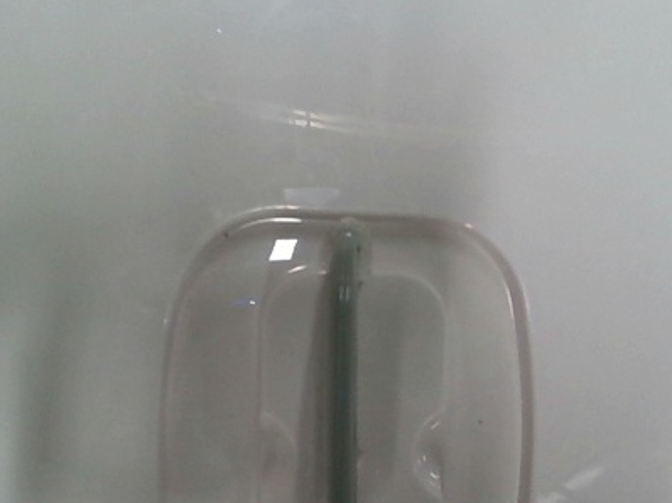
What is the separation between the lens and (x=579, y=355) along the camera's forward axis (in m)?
0.216

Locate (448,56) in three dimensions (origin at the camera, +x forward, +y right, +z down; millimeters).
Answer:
(218, 37, -63)

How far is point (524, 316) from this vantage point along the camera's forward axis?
22.1 cm

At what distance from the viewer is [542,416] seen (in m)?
0.217

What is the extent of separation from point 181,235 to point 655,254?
157 mm

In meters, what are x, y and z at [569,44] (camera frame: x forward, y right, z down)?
(0.218, 0.078, -0.068)

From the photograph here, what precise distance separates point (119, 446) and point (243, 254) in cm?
7.4

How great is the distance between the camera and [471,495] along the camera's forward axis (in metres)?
0.217

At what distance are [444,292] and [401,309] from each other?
16 millimetres

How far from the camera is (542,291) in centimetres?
22.0

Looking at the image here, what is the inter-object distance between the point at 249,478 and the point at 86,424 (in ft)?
0.177

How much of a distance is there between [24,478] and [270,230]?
0.108 metres

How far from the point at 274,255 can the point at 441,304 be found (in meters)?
0.058

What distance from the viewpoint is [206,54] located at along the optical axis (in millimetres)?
211

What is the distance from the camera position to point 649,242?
0.702ft

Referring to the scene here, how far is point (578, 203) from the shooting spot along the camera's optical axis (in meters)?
0.219

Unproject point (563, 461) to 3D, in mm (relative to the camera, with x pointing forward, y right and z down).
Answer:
(215, 79, 73)

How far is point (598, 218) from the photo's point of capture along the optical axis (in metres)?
0.218
